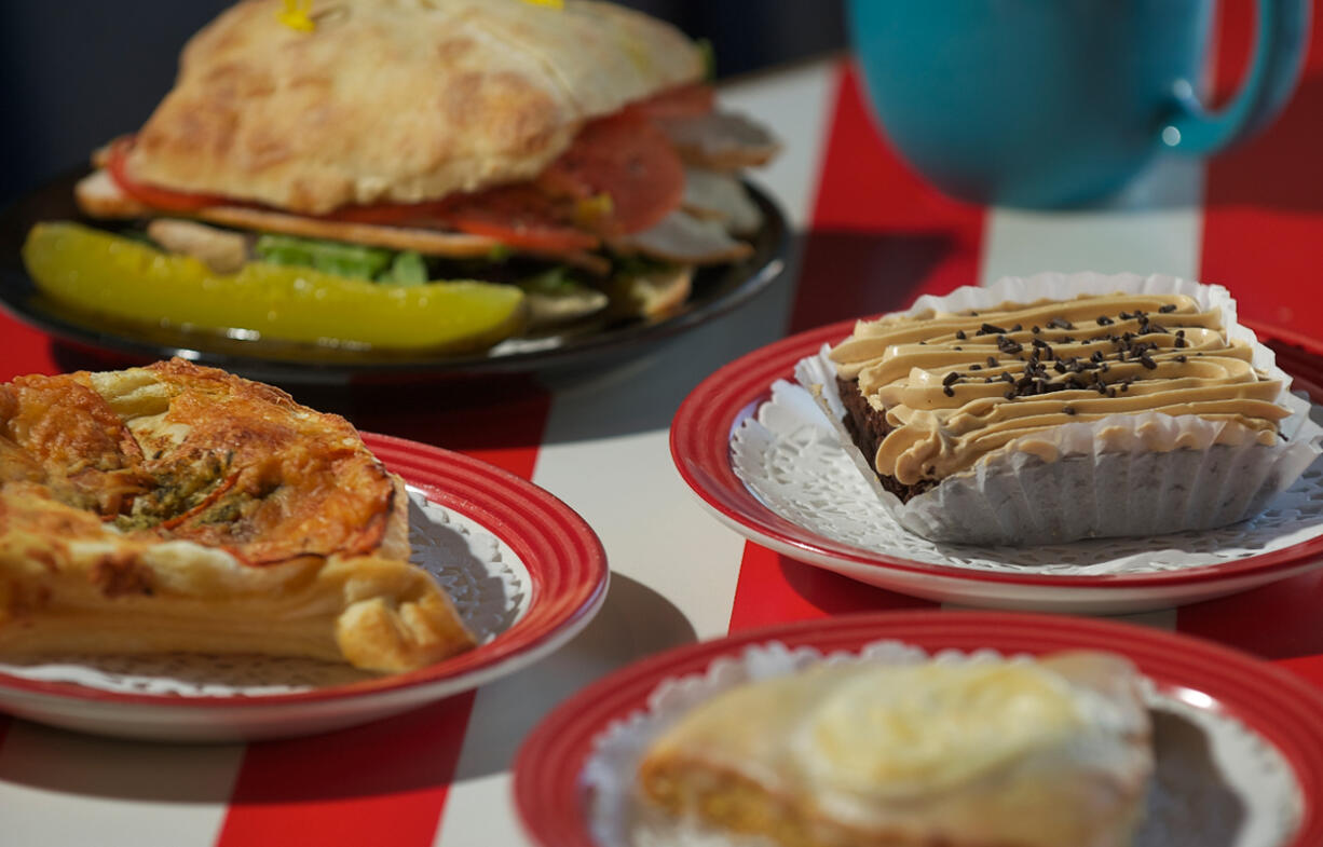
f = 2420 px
**Question:** Please tell me how long the pickle spear is. Answer in mm.
**Answer:** 110 mm

